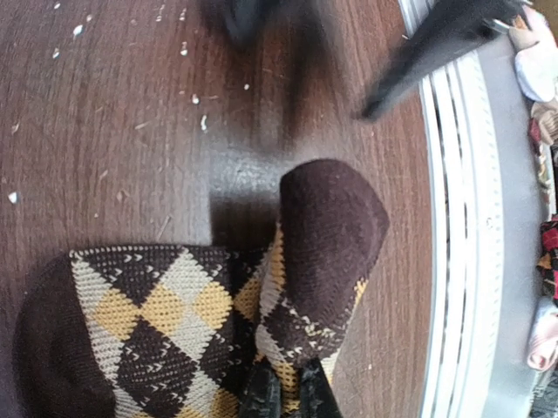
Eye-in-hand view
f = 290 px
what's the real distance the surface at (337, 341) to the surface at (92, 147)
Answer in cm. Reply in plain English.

Looks like 9.8 centimetres.

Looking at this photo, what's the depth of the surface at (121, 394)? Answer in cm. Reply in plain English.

Looks like 7.0 centimetres.

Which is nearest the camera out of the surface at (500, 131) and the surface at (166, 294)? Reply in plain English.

The surface at (166, 294) is nearer the lens.

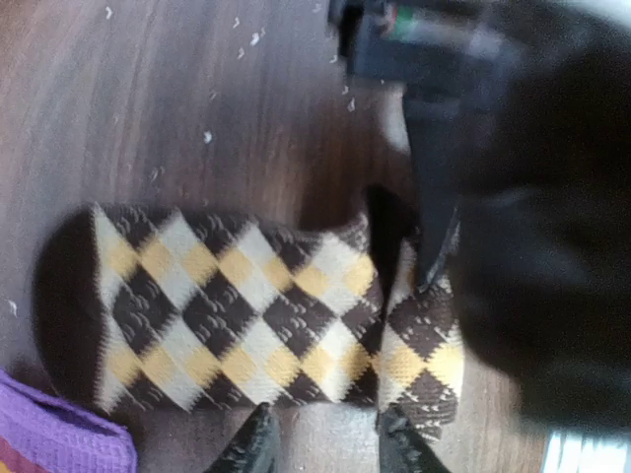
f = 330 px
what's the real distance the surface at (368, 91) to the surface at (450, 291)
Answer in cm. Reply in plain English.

Looks like 10.6 centimetres.

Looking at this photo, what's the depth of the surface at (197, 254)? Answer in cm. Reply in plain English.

Looks like 12.3 centimetres.

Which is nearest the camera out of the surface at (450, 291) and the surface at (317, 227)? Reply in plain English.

The surface at (450, 291) is nearer the lens.

